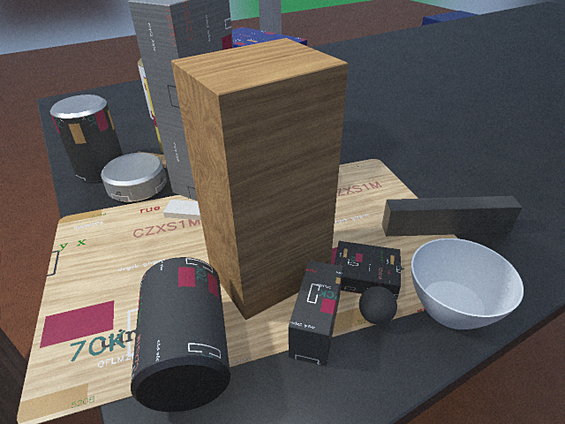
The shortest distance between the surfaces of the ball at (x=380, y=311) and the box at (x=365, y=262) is 0.8 centimeters.
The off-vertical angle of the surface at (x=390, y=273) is 90 deg.
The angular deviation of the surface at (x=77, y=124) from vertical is 0 deg.
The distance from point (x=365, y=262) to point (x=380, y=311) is 6.8 centimeters.
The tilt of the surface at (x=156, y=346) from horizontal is 19 deg.
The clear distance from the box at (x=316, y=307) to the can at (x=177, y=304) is 5.2 centimeters.
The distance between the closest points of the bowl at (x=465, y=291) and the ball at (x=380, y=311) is 2.1 centimeters.
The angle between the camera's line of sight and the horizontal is 38 deg.
